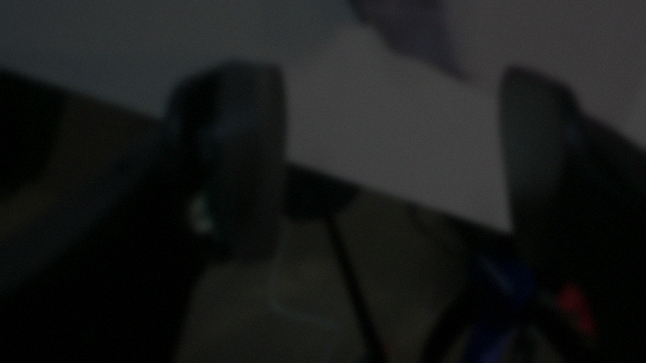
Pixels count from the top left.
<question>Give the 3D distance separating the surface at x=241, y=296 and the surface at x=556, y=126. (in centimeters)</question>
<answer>105.0 cm.</answer>
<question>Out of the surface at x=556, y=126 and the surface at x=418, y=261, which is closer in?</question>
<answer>The surface at x=556, y=126.</answer>
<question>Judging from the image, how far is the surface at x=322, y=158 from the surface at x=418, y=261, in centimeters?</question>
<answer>103.4 cm.</answer>
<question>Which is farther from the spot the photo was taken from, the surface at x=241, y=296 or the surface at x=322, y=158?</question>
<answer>The surface at x=241, y=296.</answer>
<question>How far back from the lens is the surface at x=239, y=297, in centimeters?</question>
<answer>107.7 cm.</answer>
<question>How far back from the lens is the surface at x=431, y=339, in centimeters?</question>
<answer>33.8 cm.</answer>
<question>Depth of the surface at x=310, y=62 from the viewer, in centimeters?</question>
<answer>15.2 cm.</answer>
